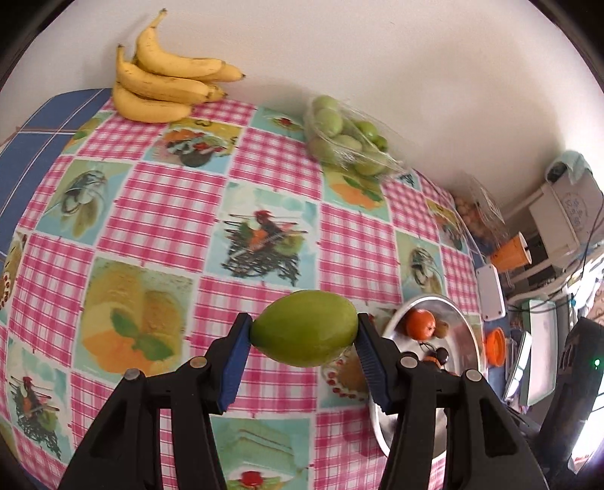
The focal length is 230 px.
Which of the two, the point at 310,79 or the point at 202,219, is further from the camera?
the point at 310,79

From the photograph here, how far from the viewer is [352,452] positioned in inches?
7.14

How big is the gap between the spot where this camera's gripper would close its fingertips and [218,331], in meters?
0.102

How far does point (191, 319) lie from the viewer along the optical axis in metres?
0.188

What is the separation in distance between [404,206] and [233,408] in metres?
0.390

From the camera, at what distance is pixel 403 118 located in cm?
36.6

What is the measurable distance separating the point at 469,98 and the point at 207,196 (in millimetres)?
516

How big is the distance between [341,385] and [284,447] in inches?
3.48

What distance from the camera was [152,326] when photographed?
170mm

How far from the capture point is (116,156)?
8.28 inches

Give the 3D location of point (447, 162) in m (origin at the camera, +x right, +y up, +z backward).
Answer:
(0.347, 0.229, -0.434)

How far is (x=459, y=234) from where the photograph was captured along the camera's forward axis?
0.431 meters

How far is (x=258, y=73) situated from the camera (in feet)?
0.986

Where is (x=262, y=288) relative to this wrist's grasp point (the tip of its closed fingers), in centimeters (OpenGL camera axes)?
(-3.8, 0.6, -9.6)

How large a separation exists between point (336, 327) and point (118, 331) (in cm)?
19.2

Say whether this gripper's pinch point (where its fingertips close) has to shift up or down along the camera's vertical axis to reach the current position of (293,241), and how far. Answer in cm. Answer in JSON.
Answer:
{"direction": "up", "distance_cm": 5.4}

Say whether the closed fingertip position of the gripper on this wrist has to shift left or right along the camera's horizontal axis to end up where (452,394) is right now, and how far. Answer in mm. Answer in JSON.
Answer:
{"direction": "right", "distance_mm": 53}

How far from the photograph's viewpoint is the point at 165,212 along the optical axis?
0.708 feet

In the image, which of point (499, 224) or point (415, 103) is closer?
point (415, 103)

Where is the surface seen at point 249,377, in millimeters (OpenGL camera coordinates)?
(-46, -106, -186)

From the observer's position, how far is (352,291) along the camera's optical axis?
26.4 centimetres

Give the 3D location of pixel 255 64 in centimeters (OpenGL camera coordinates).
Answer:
(-7.8, 33.2, -28.5)

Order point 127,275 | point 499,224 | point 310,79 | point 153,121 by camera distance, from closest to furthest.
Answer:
point 127,275, point 153,121, point 310,79, point 499,224

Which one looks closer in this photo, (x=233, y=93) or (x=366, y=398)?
(x=366, y=398)

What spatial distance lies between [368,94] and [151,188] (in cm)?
38.7

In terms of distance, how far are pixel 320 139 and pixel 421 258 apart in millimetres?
241

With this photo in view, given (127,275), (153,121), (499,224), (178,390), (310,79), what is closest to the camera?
(178,390)
